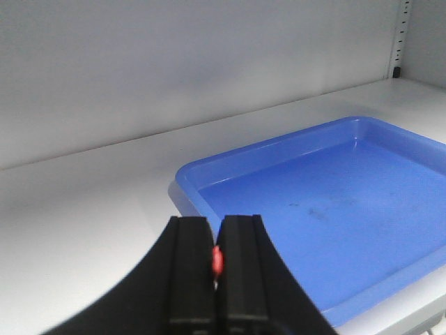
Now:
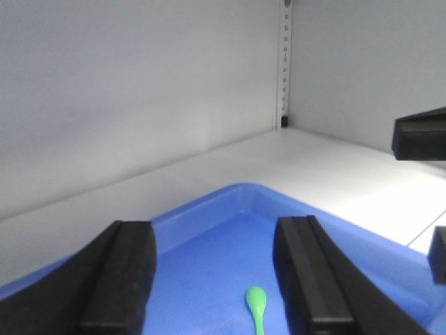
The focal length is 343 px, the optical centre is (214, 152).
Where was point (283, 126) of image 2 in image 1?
[395, 76]
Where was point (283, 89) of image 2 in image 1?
[400, 42]
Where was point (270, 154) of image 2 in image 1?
[381, 100]
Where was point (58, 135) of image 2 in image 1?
[211, 71]
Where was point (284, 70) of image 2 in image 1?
[403, 21]
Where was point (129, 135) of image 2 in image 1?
[260, 75]
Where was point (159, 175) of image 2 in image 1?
[280, 110]
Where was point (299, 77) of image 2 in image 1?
[417, 28]
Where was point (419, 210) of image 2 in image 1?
out of view
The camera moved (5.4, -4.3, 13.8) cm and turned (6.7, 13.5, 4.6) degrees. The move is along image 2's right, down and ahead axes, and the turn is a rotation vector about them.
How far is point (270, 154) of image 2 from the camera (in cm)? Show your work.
Same point in image 1: (381, 100)
Lens distortion: small
Corrected for the turn = (381, 100) rotated by (-6.7, -13.5, -4.6) degrees = (286, 134)
Shift in y = 134 - 154 = -20 px
Pixels from centre = 134 - 152 = -18 px
Depth = (focal length * move down - pixels from centre * move ahead) / shift = (343 * (-4.3) - (-18) * 13.8) / (-20) = (-1474.9 - (-248.4)) / (-20) = -1226.5 / (-20) = 61.3 cm
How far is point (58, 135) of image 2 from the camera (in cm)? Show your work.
Same point in image 1: (211, 71)
Lens distortion: small
Corrected for the turn = (211, 71) rotated by (-6.7, -13.5, -4.6) degrees = (124, 114)
Shift in x = 124 - 58 = 66 px
Pixels from centre = 124 - 214 = -90 px
Depth = (focal length * move right - pixels from centre * move ahead) / shift = (343 * 5.4 - (-90) * 13.8) / 66 = (1852.2 - (-1242)) / 66 = 3094.2 / 66 = 46.9 cm
